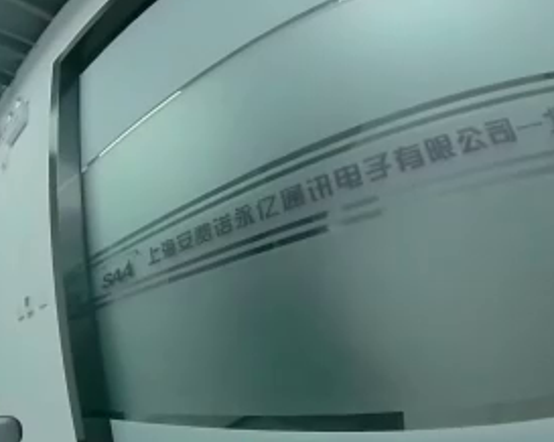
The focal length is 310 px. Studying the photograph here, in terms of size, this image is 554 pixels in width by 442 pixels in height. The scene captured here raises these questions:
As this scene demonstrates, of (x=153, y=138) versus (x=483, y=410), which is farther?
(x=153, y=138)

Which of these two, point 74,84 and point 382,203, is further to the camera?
point 74,84

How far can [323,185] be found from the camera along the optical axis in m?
0.738

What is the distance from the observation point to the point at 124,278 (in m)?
0.954

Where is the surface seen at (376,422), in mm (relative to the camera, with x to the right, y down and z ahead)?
(232, 401, 553)

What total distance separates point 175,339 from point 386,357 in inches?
22.67

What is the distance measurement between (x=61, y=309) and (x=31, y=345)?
0.488 m

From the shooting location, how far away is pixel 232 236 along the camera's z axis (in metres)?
0.807

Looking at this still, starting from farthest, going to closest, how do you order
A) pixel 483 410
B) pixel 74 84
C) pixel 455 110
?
pixel 74 84, pixel 455 110, pixel 483 410

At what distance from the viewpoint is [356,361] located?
60.7cm

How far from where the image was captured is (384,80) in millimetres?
740

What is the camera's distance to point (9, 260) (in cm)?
134.9

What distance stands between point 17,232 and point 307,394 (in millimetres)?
1692

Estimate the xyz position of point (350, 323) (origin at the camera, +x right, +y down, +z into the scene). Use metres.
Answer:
(0.162, 0.208, 0.636)

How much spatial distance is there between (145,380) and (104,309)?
0.330 m

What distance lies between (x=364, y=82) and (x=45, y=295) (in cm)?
139.2

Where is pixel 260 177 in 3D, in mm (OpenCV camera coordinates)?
(-39, -110, 811)

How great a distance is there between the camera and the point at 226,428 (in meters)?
0.675

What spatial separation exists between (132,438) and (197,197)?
0.854 metres

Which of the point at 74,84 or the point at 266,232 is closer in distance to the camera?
the point at 266,232

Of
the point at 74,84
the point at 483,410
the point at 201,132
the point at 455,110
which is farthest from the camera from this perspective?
the point at 74,84

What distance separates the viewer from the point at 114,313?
0.945m

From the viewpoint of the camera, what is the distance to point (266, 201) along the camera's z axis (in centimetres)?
78.8
